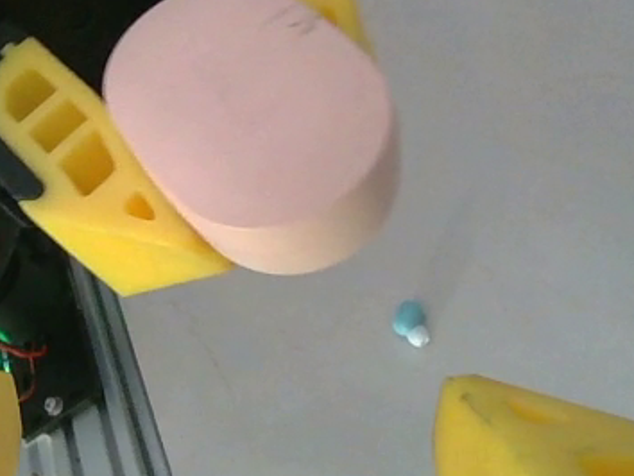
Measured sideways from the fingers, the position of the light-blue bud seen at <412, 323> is 11.1 centimetres right.
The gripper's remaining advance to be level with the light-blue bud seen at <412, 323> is 25.5 centimetres.
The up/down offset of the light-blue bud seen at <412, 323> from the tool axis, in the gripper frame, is 19.8 centimetres down.
